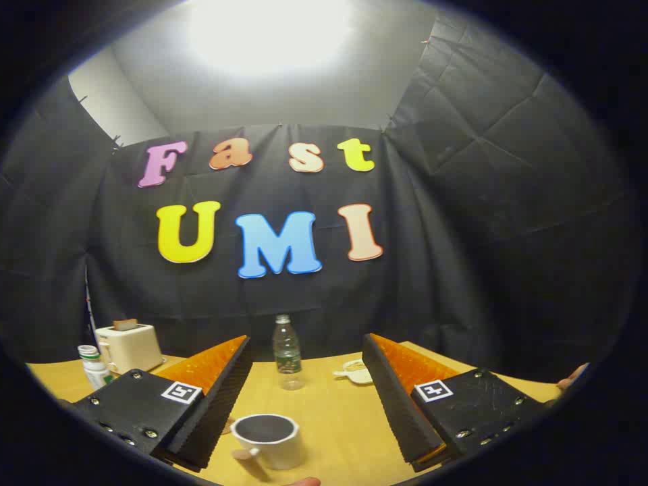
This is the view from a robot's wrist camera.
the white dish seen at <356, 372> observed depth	0.420 meters
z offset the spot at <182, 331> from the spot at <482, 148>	0.098 meters
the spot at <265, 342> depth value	0.728 meters
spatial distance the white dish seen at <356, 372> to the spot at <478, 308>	0.545 meters
